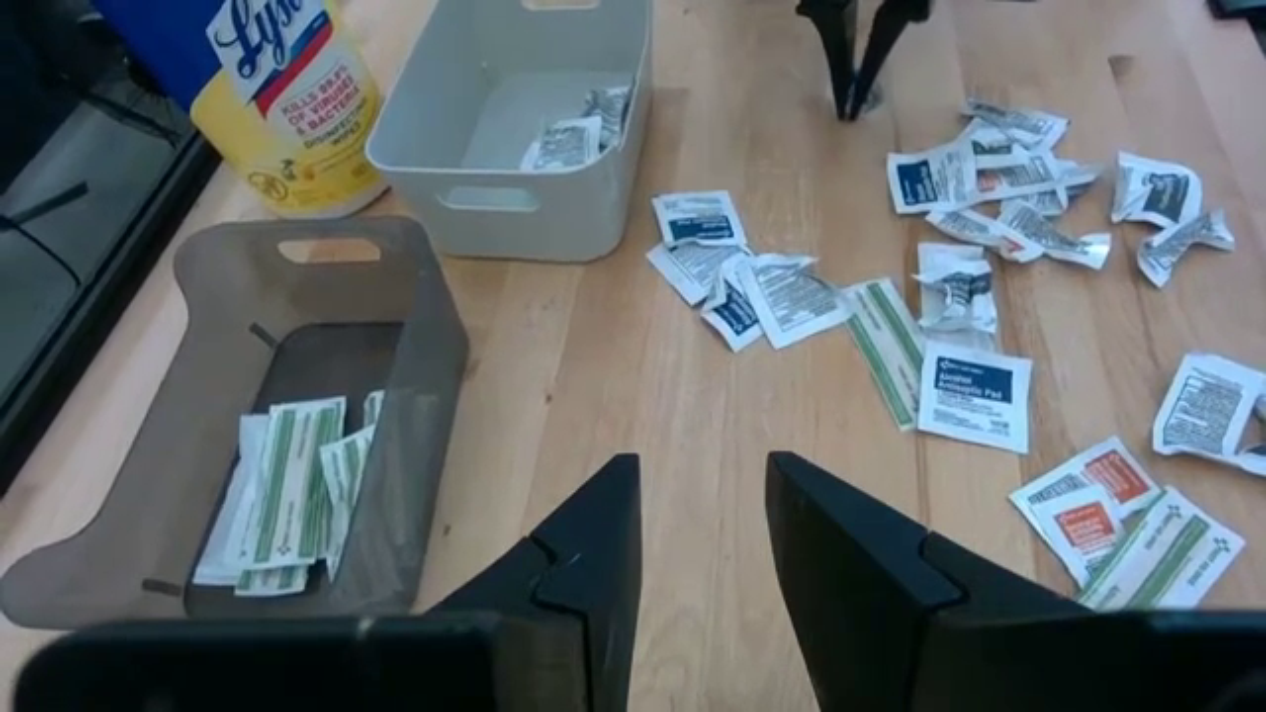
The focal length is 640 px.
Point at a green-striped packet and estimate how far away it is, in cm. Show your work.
Pixel: (885, 335)
Edge pixels: (870, 363), (923, 336)
Apparent size = √((923 − 870)² + (363 − 336)²) = 59 px
Actual size ≈ 3.2 cm
Depth = focal length × actual size ÷ apparent size = 640 × 3.2 ÷ 59 = 34.7 cm
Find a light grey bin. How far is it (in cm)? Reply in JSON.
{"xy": [507, 62], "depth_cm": 47.7}
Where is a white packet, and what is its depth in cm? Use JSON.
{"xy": [974, 388], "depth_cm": 31.8}
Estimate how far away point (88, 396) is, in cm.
38.4
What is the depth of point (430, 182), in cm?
34.1
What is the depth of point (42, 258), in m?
1.605
